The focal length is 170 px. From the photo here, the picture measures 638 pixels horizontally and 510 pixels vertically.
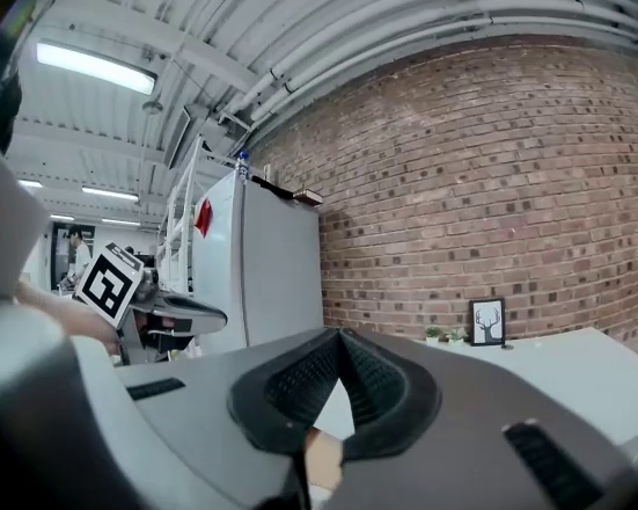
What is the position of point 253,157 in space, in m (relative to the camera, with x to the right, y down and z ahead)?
(-0.757, -1.073, 1.758)

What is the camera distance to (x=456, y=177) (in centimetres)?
62.6

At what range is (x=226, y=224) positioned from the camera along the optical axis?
623mm

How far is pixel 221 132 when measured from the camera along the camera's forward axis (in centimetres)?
153.6

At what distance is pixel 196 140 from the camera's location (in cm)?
145.4

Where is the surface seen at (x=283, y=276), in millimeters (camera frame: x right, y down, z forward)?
(-164, 98, 804)

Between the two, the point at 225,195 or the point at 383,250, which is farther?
the point at 383,250

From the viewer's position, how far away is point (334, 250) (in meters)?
1.056

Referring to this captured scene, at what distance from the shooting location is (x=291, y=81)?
3.263 ft

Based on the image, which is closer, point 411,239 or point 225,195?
point 225,195

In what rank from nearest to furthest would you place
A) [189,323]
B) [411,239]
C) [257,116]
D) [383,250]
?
1. [189,323]
2. [411,239]
3. [383,250]
4. [257,116]

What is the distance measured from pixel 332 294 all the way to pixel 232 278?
62.5 cm

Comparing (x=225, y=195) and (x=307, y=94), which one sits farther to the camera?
(x=307, y=94)

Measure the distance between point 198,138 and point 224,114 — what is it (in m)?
0.645

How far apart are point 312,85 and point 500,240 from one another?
1552 mm

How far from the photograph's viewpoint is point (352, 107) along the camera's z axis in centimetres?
97.7

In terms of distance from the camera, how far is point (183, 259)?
2.941ft

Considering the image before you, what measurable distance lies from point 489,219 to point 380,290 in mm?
624

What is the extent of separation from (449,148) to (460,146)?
0.178 ft

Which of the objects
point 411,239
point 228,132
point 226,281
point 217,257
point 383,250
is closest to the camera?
point 226,281

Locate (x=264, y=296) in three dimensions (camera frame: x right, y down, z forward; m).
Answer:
(-0.225, 0.170, 0.714)

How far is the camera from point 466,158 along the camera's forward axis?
1.932 ft

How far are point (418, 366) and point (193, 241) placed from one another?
1.106 metres
